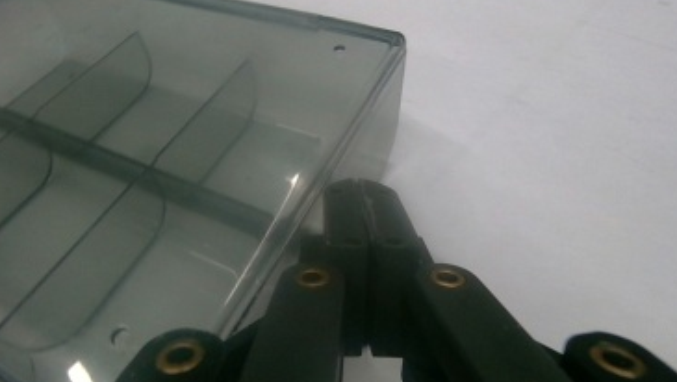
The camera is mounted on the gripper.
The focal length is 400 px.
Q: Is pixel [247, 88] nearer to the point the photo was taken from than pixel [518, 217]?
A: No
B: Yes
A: A: No
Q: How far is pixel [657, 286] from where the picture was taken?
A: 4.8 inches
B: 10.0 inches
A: A: 4.8 inches
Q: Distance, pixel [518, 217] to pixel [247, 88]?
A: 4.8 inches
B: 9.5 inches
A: A: 4.8 inches
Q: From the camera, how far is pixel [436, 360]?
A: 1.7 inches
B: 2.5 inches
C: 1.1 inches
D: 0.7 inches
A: B: 2.5 inches
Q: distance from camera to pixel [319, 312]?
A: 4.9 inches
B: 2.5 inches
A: B: 2.5 inches
